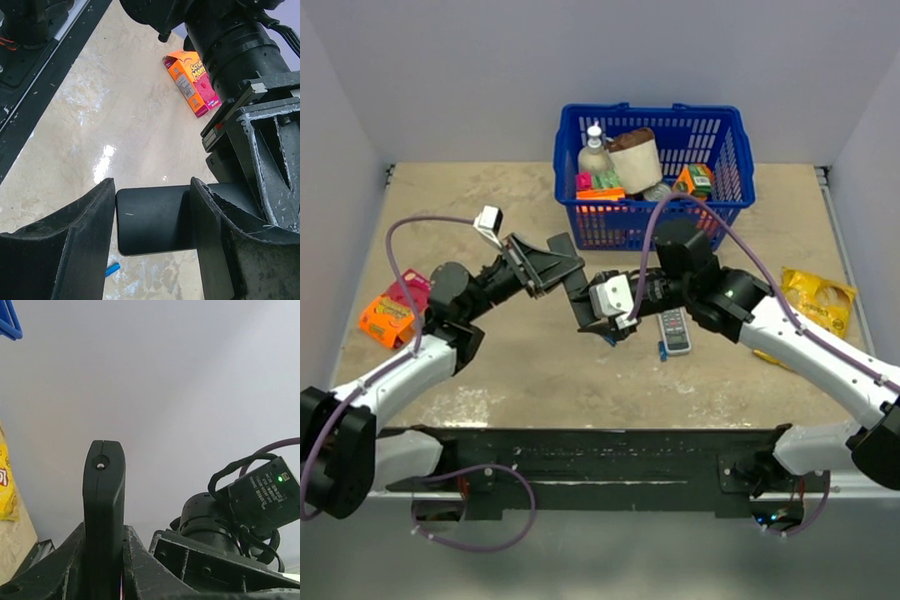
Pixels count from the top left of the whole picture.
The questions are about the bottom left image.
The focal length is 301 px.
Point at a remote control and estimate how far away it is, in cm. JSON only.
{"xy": [105, 514], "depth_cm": 9.0}
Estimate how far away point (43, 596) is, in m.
0.063
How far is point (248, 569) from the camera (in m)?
0.186
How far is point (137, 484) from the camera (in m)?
0.786
